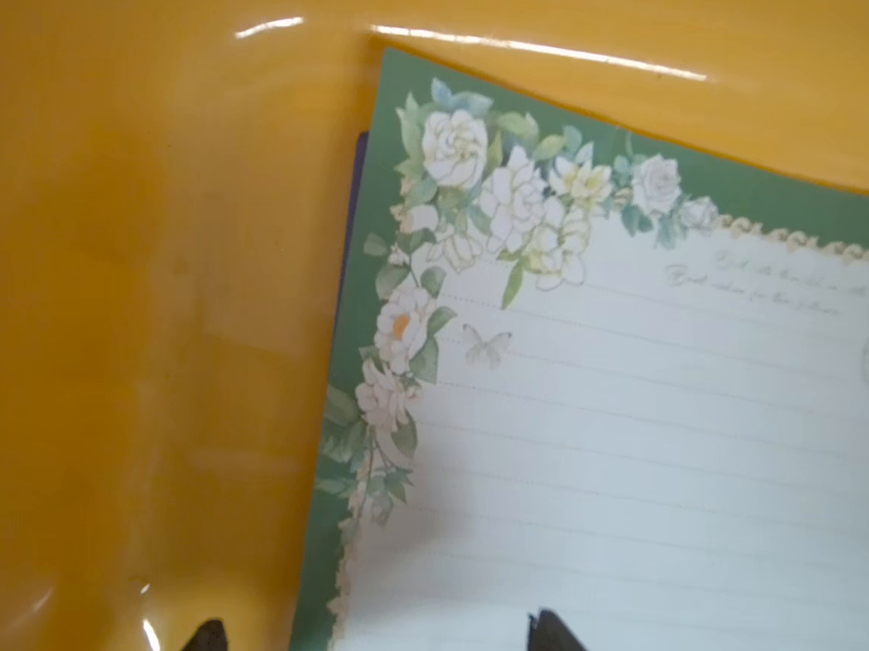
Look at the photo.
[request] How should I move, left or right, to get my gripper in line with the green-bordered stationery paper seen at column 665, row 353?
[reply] Right, no doubt.
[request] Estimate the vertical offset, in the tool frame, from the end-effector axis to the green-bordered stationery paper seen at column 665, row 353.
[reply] You'd move 34 mm up.
